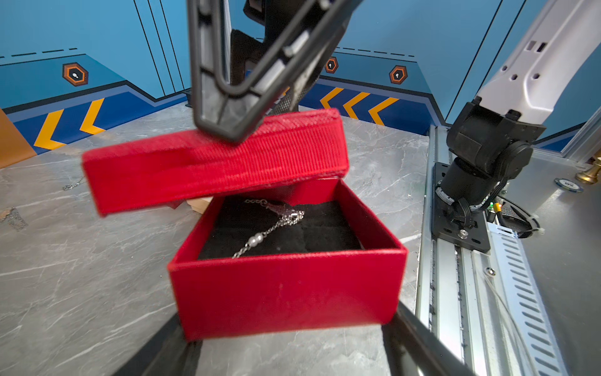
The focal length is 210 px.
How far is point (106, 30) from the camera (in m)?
0.497
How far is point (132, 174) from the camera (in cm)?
6.7
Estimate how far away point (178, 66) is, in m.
0.672
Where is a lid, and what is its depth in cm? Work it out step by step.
Pixel: (211, 162)
Endpoints: (88, 182), (346, 140)
Apparent span = √((346 − 88)² + (182 − 140)²) = 261 px
Real span ≈ 8.4 cm
Depth = focal length × real span / apparent span = 210 × 8.4 / 261 = 6.8 cm
